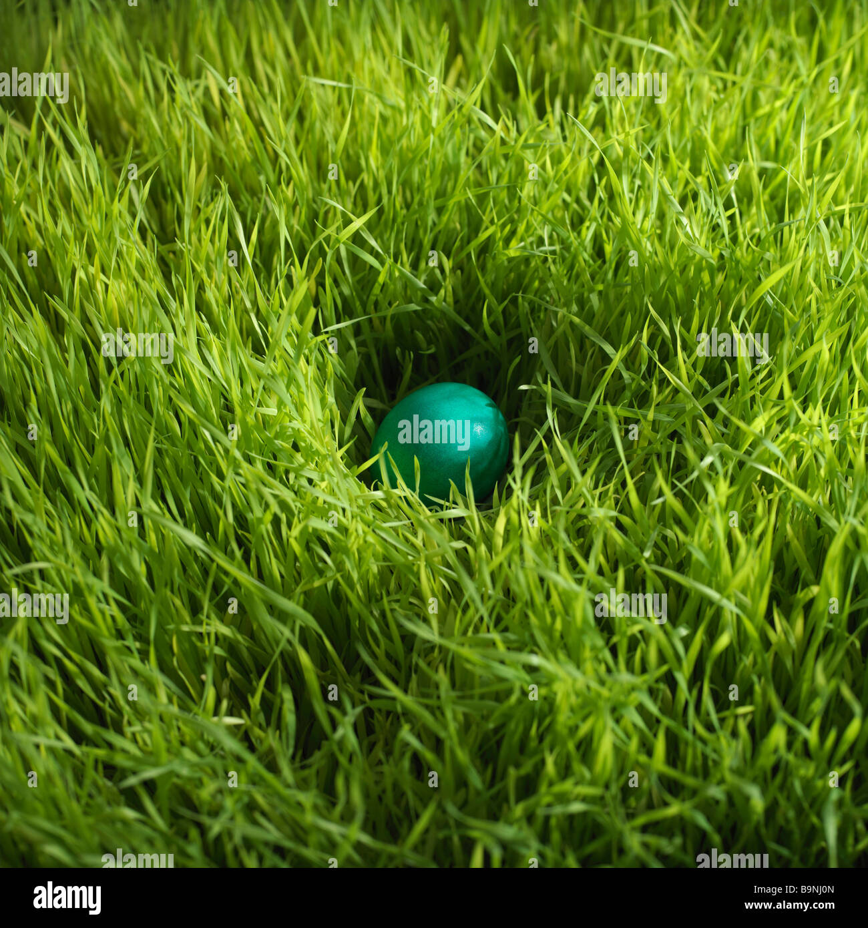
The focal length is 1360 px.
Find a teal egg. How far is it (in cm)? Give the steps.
Location: (445, 440)
Edge pixels: (375, 435), (509, 444)
Apparent span = sqrt((509 - 375)^2 + (444 - 435)^2) = 134 px
Actual span: about 5.0 cm
Depth = focal length * actual span / apparent span = 1360 * 5.0 / 134 = 50.7 cm
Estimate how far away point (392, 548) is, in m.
0.471
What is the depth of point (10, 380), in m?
0.511
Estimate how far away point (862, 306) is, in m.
0.518
